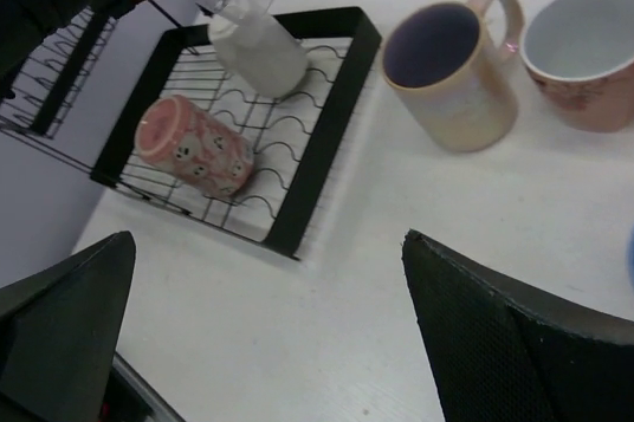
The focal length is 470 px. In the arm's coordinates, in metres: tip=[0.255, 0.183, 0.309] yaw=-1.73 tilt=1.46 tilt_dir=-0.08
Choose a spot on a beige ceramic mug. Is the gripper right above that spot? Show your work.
Beige ceramic mug: pixel (453, 83)
Spot straight below the gripper: (501, 361)
Gap right in the picture ≈ 0.037 m (measured in the arm's xy plane; from this camera angle, the point appears left of the landing spot)
Gap up in the picture ≈ 0.179 m
Picture right, in the arm's axes = (cos(yaw), sin(yaw)) = (cos(-1.73), sin(-1.73)) = (-0.159, -0.987)
Picture up, in the arm's axes = (-sin(yaw), cos(yaw)) = (0.987, -0.159)
Move = gap right * picture right + gap up * picture up = 0.037 * (-0.159, -0.987) + 0.179 * (0.987, -0.159) = (0.171, -0.065) m
New position = tip + move = (0.255, 0.183) + (0.171, -0.065) = (0.426, 0.118) m
Length of the move = sqrt(0.171^2 + (-0.065)^2) = 0.183 m
Lined up (within 0.02 m)? 0.183 >= 0.02, so no
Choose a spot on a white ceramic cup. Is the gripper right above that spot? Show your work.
White ceramic cup: pixel (256, 47)
Spot straight below the gripper: (501, 361)
Gap right in the picture ≈ -0.155 m
Gap up in the picture ≈ 0.338 m
Picture right, in the arm's axes = (cos(yaw), sin(yaw)) = (cos(-1.73), sin(-1.73)) = (-0.159, -0.987)
Picture up, in the arm's axes = (-sin(yaw), cos(yaw)) = (0.987, -0.159)
Move = gap right * picture right + gap up * picture up = -0.155 * (-0.159, -0.987) + 0.338 * (0.987, -0.159) = (0.358, 0.099) m
New position = tip + move = (0.255, 0.183) + (0.358, 0.099) = (0.613, 0.282) m
Length of the move = sqrt(0.358^2 + 0.099^2) = 0.371 m
Lined up (within 0.02 m)? 0.371 >= 0.02, so no
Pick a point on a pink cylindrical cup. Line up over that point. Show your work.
Pink cylindrical cup: pixel (196, 144)
Spot straight below the gripper: (501, 361)
Gap right in the picture ≈ -0.228 m
Gap up in the picture ≈ 0.230 m
Picture right, in the arm's axes = (cos(yaw), sin(yaw)) = (cos(-1.73), sin(-1.73)) = (-0.159, -0.987)
Picture up, in the arm's axes = (-sin(yaw), cos(yaw)) = (0.987, -0.159)
Move = gap right * picture right + gap up * picture up = -0.228 * (-0.159, -0.987) + 0.230 * (0.987, -0.159) = (0.263, 0.188) m
New position = tip + move = (0.255, 0.183) + (0.263, 0.188) = (0.518, 0.371) m
Length of the move = sqrt(0.263^2 + 0.188^2) = 0.323 m
Already lined up (within 0.02 m)? 0.323 >= 0.02, so no
